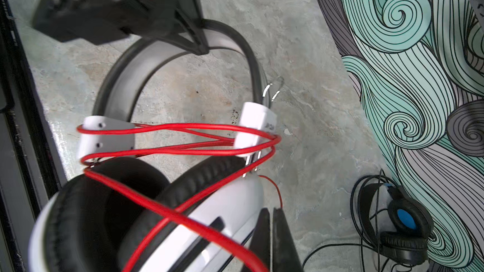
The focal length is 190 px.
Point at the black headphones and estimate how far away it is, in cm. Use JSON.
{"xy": [403, 245], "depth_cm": 46.6}
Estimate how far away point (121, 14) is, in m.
0.093
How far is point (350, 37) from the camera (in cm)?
62.4
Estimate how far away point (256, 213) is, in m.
0.137
